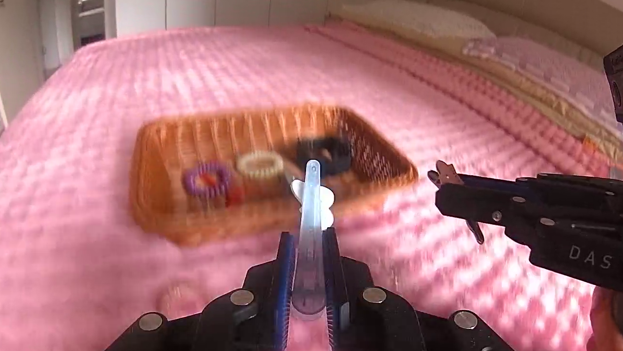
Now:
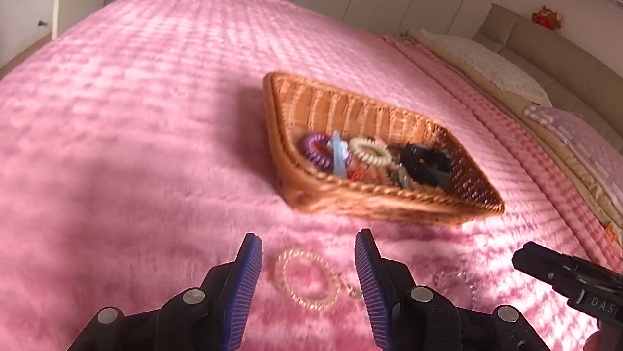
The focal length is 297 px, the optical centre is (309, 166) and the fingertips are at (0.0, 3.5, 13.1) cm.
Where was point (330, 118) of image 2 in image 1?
[217, 144]
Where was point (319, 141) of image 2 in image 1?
[203, 173]
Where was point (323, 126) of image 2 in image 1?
[213, 153]
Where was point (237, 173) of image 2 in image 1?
[130, 228]
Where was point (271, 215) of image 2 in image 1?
[160, 259]
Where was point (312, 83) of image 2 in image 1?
[189, 119]
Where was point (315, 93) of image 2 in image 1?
[194, 127]
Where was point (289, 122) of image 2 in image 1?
[178, 160]
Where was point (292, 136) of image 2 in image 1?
[182, 176]
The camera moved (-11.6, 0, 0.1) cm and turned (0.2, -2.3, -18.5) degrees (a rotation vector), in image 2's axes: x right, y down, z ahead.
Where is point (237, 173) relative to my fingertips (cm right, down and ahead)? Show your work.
Match in image 1: (130, 228)
Lens distortion: too large to triangulate
Depth by eye ≈ 26.6 cm
Right of the camera ≈ -6.6 cm
Down from the camera ≈ 0.6 cm
Offset = (right, down, depth) − fingertips = (-6.6, 0.6, 26.6) − (0.0, 3.5, 13.1) = (-6.6, -2.9, 13.5) cm
Between the fingers? no
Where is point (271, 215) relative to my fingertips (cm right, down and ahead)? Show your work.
Match in image 1: (160, 259)
Lens distortion: too large to triangulate
Depth by eye ≈ 24.4 cm
Right of the camera = (x − centre x) × depth / focal length = (271 − 309) × 24.4 / 297 = -3.1 cm
Down from the camera = (y − centre y) × depth / focal length = (215 − 166) × 24.4 / 297 = 4.0 cm
Offset = (right, down, depth) − fingertips = (-3.1, 4.0, 24.4) − (0.0, 3.5, 13.1) = (-3.1, 0.5, 11.3) cm
Between the fingers? no
